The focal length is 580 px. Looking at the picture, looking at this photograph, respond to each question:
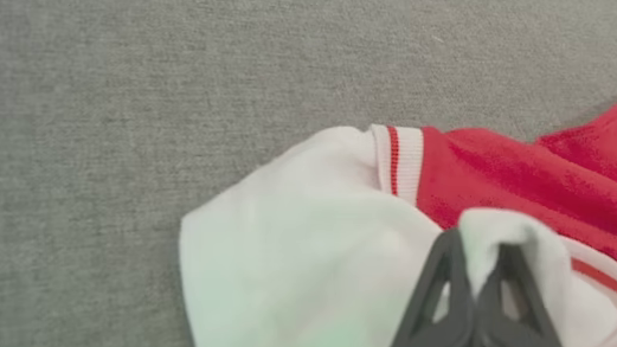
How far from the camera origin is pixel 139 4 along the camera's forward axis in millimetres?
198

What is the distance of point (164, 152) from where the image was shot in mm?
170

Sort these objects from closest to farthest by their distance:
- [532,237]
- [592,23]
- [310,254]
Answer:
[532,237]
[310,254]
[592,23]

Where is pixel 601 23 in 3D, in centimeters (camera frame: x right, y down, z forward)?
(15.0, -8.0, 27.8)

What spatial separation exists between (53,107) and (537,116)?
0.515ft

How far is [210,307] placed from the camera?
0.453 feet

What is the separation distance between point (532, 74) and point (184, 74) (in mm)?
136

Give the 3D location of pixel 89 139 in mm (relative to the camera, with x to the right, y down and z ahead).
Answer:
(-53, -9, 167)

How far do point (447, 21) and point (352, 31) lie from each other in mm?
46

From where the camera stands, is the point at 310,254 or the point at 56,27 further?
the point at 56,27

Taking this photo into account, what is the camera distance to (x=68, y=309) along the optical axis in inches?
5.66

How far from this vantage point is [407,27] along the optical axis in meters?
0.227

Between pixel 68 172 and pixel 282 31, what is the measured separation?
8.1cm

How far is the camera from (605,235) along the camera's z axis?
180 millimetres

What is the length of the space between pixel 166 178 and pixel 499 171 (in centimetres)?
9.4

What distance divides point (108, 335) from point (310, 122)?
0.079 m

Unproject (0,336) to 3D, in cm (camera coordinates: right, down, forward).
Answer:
(-6.0, 3.3, 13.9)

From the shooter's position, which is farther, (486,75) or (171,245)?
(486,75)

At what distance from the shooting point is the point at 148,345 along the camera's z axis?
0.469ft

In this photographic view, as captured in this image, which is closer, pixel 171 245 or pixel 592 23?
pixel 171 245

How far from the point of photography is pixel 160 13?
0.198 meters

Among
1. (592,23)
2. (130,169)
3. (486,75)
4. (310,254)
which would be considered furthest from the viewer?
(592,23)

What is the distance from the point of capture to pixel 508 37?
0.797ft
